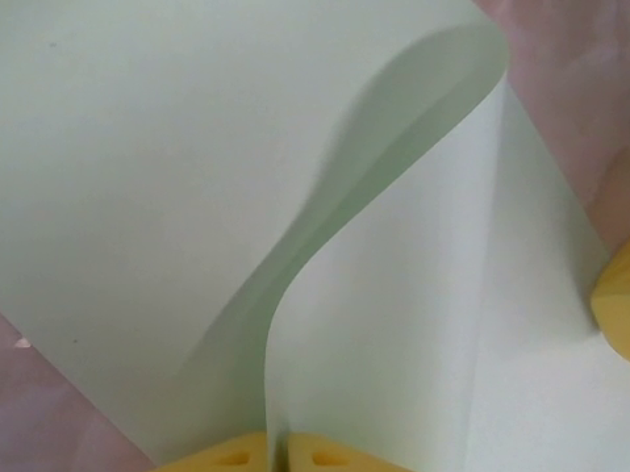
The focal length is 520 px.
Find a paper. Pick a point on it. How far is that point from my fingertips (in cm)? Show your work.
Where the fingertips would meet: at (282, 456), depth ≈ 9.4 cm
Paper: at (130, 134), depth ≈ 8.2 cm
Ahead = object depth - fingertip depth = 8.2 - 9.4 = -1.2 cm
Right of the fingertips ≈ -2.4 cm
Down from the fingertips ≈ -5.5 cm
Distance = √(ahead² + right² + down²) = √((-1.2)² + (-2.4)² + (-5.5)²) = 6.1 cm
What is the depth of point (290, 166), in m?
0.09
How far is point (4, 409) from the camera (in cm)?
8.2
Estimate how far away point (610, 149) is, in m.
0.11
